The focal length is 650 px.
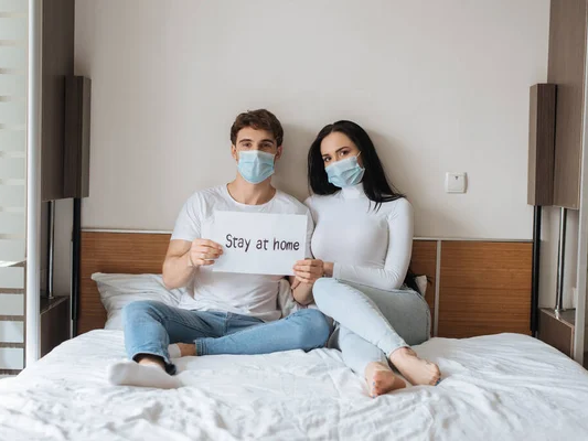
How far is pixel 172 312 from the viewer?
215 centimetres

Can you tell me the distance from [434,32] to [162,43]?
3.57 feet

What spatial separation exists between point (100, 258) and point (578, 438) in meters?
1.87

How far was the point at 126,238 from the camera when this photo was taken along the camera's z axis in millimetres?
2622

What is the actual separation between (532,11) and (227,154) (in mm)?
1351

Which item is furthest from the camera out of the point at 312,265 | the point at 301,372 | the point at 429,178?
the point at 429,178

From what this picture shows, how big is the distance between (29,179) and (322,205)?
1071 mm

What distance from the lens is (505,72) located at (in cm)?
261

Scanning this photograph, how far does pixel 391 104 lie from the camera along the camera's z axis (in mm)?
2612

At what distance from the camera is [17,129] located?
2253mm

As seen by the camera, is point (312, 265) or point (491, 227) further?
point (491, 227)

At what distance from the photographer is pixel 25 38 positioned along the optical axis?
2230 mm

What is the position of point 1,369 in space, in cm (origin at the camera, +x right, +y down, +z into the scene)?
(-104, 53, 231)

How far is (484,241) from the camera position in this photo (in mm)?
2632

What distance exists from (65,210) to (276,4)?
119cm

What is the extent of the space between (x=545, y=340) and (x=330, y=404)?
1.35 metres

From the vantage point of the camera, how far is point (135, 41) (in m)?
2.60

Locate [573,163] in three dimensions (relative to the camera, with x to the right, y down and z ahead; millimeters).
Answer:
(1006, -205, 2341)

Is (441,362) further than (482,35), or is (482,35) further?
(482,35)

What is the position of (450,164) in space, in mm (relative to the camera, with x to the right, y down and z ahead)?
(634, -226, 2629)

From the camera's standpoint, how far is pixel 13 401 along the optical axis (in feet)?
4.93

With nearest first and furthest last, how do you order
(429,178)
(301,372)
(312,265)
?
(301,372)
(312,265)
(429,178)

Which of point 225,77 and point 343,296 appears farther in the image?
point 225,77
